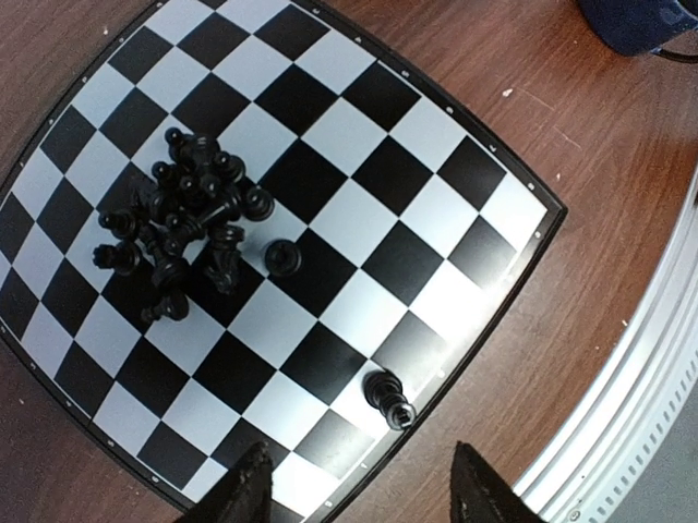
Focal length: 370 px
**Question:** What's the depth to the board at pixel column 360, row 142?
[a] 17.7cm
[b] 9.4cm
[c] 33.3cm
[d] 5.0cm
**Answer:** a

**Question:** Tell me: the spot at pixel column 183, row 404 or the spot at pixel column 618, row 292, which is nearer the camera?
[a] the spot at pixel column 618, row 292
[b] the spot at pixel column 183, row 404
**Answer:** b

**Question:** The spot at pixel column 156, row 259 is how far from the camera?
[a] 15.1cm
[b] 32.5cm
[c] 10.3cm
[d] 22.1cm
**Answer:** a

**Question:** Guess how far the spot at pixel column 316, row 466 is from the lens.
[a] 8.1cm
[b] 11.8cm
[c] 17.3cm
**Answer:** c

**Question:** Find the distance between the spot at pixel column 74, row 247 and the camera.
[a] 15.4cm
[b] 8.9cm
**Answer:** a

